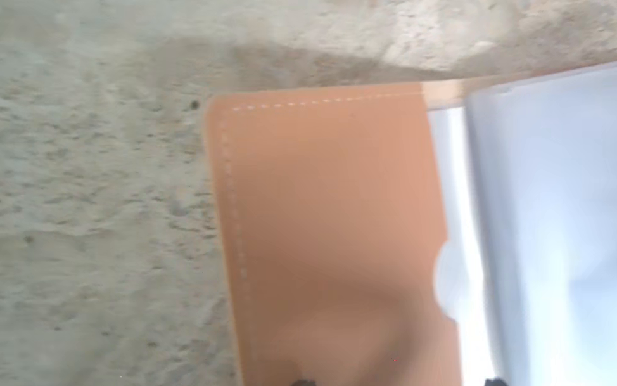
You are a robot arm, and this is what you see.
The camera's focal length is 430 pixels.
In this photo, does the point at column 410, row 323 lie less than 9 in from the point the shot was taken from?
yep
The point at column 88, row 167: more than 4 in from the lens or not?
yep
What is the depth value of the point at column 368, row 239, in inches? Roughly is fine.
4 in
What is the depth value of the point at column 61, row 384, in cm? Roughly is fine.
12 cm
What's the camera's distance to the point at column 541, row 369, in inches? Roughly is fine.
4 in
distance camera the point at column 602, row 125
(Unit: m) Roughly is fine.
0.10 m
